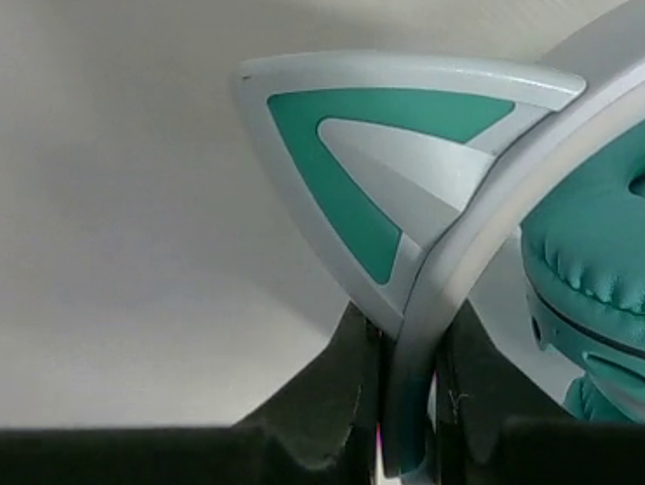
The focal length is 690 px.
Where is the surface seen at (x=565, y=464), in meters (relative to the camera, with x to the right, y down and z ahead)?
(0.013, 0.012, 0.036)

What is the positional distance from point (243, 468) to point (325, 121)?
65mm

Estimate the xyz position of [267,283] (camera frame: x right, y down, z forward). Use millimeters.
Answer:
(-14, 11, 191)

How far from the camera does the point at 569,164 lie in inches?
3.75

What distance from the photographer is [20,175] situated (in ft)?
0.570

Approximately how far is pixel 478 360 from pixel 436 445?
0.076 ft

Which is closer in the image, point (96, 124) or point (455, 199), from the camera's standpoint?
point (455, 199)

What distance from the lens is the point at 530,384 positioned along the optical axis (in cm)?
9.2

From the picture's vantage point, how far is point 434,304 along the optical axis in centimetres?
10.8

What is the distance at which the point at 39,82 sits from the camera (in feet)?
0.549

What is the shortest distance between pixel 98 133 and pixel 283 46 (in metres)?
0.050

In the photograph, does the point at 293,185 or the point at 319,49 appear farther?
the point at 319,49

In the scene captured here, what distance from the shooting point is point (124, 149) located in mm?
175

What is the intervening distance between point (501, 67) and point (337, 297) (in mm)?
114

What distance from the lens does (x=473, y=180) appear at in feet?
0.325

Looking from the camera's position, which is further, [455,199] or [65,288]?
[65,288]

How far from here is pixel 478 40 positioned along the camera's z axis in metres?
0.178

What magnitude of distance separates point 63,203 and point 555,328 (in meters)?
0.125

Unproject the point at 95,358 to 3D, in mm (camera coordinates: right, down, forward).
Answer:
(-59, 30, 191)

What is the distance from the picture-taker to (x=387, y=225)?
0.346 feet
